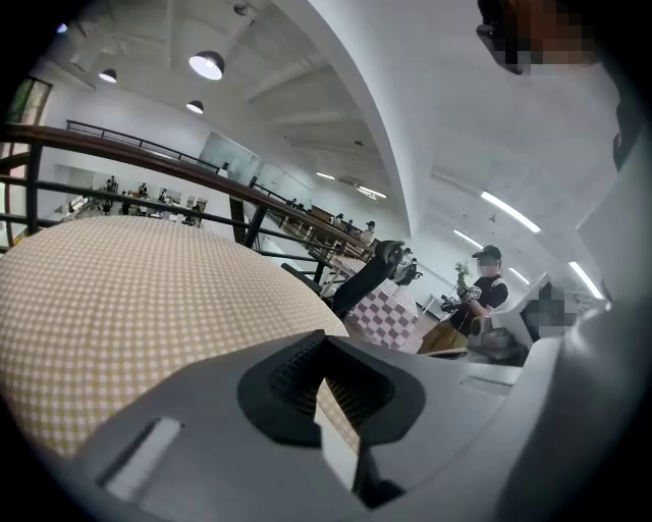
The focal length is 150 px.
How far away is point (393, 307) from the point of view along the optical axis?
4.167 ft

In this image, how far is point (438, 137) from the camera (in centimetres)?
217.4

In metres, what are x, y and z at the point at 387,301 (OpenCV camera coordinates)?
(0.565, 0.387, 1.304)

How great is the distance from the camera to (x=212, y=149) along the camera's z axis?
457.5cm

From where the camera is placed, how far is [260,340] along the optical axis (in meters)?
0.309

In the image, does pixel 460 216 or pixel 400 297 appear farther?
pixel 460 216

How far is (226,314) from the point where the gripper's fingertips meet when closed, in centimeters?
32.8

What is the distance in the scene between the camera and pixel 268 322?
1.213 ft

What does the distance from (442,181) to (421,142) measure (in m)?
1.964

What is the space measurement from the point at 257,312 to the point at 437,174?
486.8 centimetres

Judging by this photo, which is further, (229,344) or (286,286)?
(286,286)

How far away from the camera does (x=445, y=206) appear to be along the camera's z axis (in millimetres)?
4294

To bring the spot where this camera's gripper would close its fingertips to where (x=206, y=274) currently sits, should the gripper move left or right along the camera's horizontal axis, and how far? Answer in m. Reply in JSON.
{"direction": "left", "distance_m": 0.355}

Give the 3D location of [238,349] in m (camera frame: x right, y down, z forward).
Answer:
(-0.174, 0.184, 0.260)

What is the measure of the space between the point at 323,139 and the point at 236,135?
11.437 ft

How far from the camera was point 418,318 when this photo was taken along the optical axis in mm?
1152

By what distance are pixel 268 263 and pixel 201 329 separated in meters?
0.434

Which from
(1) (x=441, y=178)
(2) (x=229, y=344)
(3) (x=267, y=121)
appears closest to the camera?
(2) (x=229, y=344)

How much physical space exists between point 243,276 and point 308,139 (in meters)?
6.661

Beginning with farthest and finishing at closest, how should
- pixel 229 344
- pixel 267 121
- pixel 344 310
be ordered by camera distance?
pixel 267 121 → pixel 344 310 → pixel 229 344

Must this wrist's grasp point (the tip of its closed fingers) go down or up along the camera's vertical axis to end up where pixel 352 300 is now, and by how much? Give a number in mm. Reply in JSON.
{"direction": "down", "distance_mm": 204}

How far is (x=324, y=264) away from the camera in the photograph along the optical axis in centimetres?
133.2

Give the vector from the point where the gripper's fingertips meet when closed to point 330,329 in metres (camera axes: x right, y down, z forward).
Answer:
(0.010, 0.179, 0.363)

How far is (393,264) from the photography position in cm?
85.0

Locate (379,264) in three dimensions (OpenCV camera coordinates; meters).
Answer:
(0.329, 0.037, 0.898)

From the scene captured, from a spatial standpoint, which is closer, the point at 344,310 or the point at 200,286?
the point at 200,286

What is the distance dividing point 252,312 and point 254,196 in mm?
779
